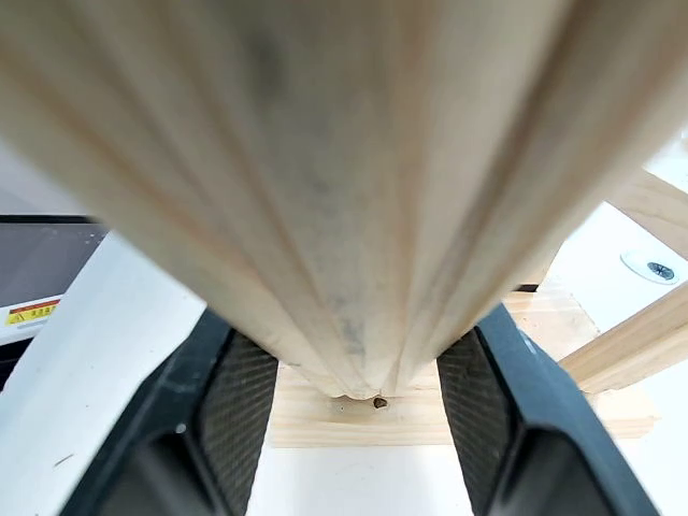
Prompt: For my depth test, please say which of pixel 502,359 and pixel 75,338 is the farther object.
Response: pixel 75,338

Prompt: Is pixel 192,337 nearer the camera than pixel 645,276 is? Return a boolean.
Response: true

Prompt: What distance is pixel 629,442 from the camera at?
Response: 17.9 cm

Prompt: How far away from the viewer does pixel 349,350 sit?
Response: 6.9 cm

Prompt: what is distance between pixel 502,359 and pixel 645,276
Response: 35.5 cm

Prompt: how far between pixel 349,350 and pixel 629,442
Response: 20.4 cm

